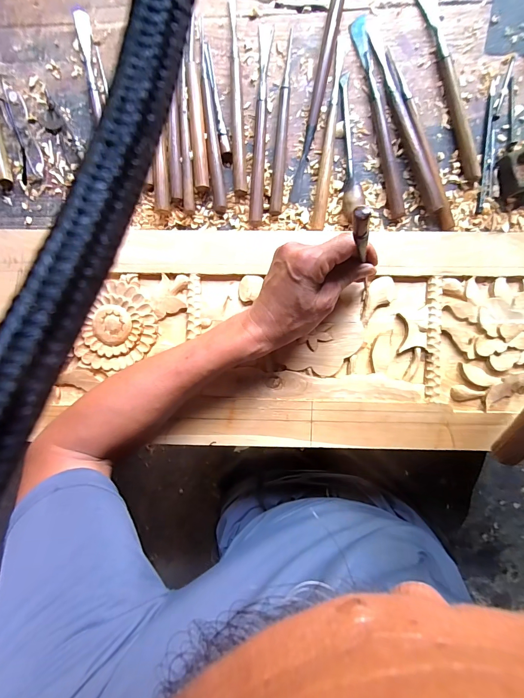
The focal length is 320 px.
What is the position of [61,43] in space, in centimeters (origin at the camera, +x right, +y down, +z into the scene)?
(-26.9, -41.0, 43.5)

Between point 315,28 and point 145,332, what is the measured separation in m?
0.451

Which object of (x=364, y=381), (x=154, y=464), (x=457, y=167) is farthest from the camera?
(x=154, y=464)

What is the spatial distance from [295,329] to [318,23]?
1.383ft

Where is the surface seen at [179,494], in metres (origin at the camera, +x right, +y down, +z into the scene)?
(-0.233, 0.411, 0.913)

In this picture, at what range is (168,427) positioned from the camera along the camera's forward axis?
386 mm

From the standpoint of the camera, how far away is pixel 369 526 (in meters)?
0.394

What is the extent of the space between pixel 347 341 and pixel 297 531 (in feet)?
0.722

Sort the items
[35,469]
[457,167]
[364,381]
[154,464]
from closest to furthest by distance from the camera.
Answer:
[35,469]
[364,381]
[457,167]
[154,464]

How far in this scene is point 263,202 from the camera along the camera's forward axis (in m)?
0.427

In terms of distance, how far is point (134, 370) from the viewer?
33.3 centimetres

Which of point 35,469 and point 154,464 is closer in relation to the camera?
point 35,469

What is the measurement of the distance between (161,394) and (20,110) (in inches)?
17.64

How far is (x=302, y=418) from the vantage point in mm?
383

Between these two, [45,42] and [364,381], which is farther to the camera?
[45,42]

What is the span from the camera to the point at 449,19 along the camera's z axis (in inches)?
16.42

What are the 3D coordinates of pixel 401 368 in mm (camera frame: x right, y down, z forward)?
(167, 24, 388)

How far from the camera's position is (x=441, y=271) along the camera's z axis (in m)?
0.377

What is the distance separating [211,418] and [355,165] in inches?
14.87

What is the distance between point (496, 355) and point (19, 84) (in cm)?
70.4

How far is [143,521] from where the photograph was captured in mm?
902

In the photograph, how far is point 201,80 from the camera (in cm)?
42.6
